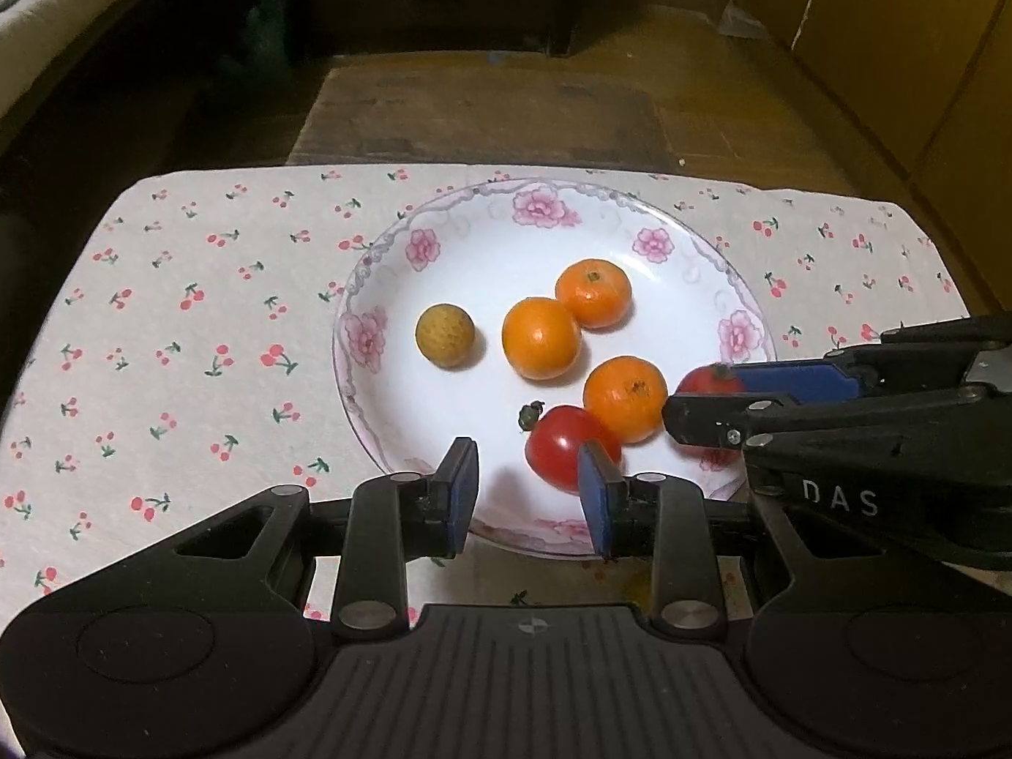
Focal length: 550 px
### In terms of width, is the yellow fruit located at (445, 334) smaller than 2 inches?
Yep.

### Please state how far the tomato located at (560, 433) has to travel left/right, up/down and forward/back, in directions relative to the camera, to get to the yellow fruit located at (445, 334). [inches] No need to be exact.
left by 2, up by 1 and forward by 1

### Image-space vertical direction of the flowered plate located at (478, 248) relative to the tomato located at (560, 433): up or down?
up

